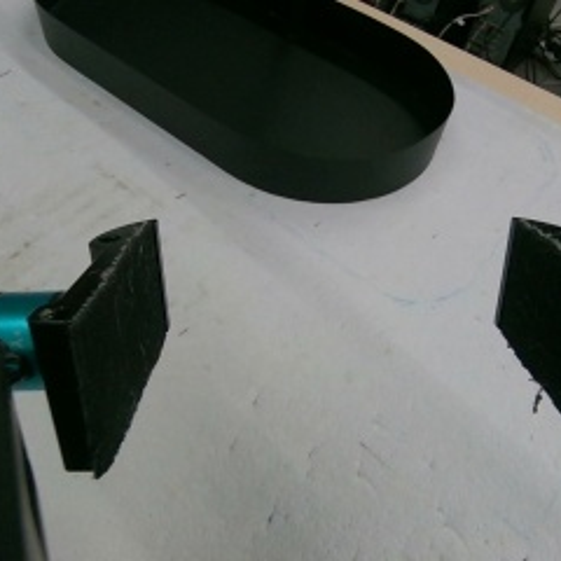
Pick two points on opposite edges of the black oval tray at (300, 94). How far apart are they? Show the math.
Real span ≈ 19.1 cm
Opposite edges: (122, 100), (452, 100)
Apparent span = 452 − 122 = 330 px
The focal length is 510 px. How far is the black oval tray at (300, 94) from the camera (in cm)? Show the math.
Depth = focal length × real span / apparent span = 510 × 19.1 / 330 = 29.5 cm
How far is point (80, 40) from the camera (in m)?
0.292
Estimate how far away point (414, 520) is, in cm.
17.4
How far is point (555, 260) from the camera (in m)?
0.093
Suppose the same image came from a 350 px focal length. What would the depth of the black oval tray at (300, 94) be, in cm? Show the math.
Depth = focal length × real span / apparent span = 350 × 19.1 / 330 = 20.3 cm
